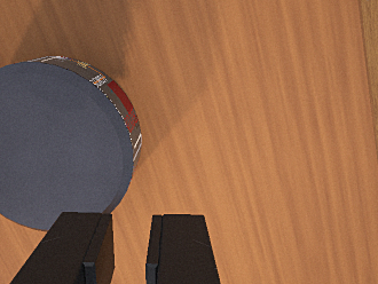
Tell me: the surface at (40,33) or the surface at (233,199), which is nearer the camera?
The surface at (40,33)

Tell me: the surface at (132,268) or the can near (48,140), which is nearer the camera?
The can near (48,140)

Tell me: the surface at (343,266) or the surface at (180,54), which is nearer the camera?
The surface at (180,54)

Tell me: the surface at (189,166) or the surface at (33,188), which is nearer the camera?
The surface at (33,188)

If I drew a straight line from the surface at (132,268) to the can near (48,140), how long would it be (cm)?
10.6 centimeters

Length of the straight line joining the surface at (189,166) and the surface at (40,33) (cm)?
10.3 centimeters

